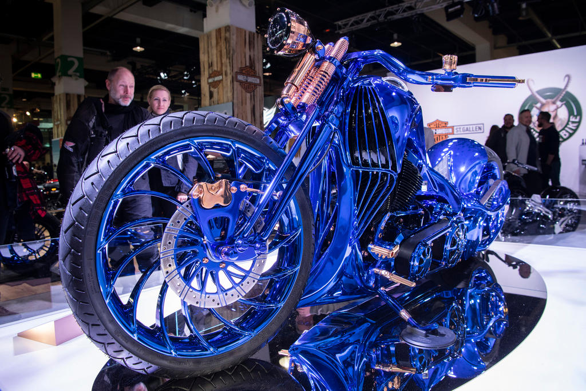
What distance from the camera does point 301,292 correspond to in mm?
1573

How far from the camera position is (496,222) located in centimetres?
292

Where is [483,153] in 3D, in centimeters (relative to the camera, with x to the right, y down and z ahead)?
(132, -29, 278)

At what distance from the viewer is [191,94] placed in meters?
20.2

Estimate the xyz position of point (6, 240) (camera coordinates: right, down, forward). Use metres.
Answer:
(-2.47, 0.39, 3.46)

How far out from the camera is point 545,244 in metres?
4.06

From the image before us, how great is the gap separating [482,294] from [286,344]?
1.30 meters

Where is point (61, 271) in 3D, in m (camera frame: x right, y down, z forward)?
(-0.66, 0.22, 1.15)

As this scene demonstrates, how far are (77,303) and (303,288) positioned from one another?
2.59 feet

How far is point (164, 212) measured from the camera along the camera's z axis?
3414mm

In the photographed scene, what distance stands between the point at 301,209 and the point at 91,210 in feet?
2.40

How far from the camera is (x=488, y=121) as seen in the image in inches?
331

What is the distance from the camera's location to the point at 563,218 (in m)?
4.23

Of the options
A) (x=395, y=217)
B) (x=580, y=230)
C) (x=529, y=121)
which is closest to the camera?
(x=395, y=217)

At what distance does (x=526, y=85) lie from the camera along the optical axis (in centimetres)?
812

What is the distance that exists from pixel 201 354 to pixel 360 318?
93 cm

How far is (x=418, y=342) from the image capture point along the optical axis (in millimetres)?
1704

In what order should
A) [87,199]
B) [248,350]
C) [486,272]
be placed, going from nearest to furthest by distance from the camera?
1. [87,199]
2. [248,350]
3. [486,272]

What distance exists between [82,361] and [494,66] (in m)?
9.14

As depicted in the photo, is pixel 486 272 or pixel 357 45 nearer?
pixel 486 272

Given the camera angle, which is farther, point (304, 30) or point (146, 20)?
point (146, 20)

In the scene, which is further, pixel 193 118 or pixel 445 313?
pixel 445 313

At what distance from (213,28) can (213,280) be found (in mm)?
4744
